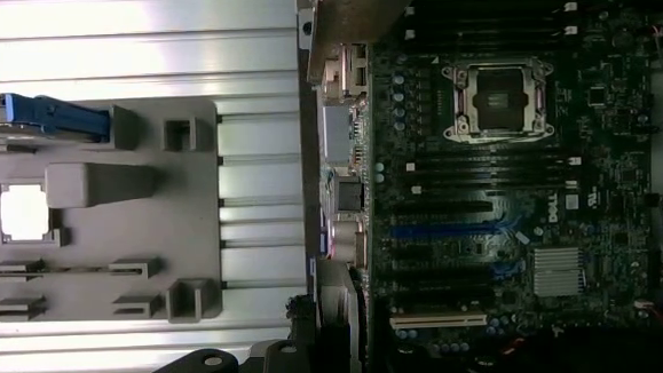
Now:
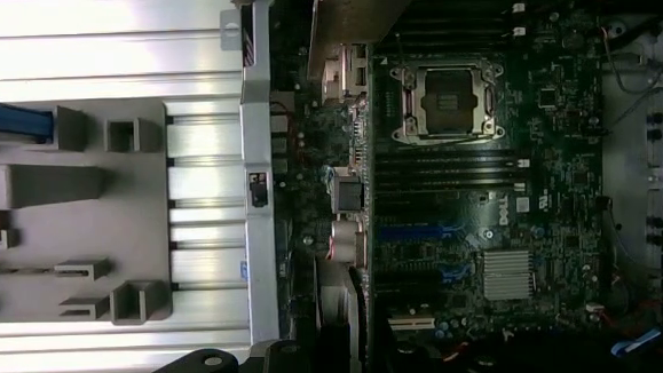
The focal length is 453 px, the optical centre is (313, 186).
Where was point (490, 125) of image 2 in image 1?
[540, 123]
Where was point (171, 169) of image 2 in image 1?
[221, 168]
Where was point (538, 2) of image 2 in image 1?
[591, 1]
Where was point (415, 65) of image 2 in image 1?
[466, 64]
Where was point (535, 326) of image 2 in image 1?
[584, 322]
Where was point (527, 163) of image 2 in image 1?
[578, 160]
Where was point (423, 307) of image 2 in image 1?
[473, 304]
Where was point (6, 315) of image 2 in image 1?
[58, 313]
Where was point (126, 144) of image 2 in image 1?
[179, 143]
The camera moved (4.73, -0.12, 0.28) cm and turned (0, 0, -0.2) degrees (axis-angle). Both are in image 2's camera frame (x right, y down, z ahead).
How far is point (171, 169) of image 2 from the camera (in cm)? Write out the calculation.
Same point in image 1: (221, 168)
Lens distortion: small
With the camera's turn undone = (221, 168) rotated by (0, 0, 0.2) degrees = (221, 168)
Shift in x = 221 - 171 = 50 px
Pixels from centre = 221 - 313 = -92 px
Depth = (focal length * move right - pixels from centre * move ahead) / shift = (453 * 4.73 - (-92) * 0.28) / 50 = (2142.69 - (-25.76)) / 50 = 2168.45 / 50 = 43.4 cm
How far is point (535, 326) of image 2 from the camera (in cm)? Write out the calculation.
Same point in image 1: (584, 322)
Lens distortion: small
With the camera's turn undone = (584, 322) rotated by (0, 0, 0.2) degrees = (584, 323)
Shift in x = 584 - 535 = 49 px
Pixels from centre = 584 - 313 = 271 px
Depth = (focal length * move right - pixels from centre * move ahead) / shift = (453 * 4.73 - 271 * 0.28) / 49 = (2142.69 - 75.88) / 49 = 2066.81 / 49 = 42.2 cm
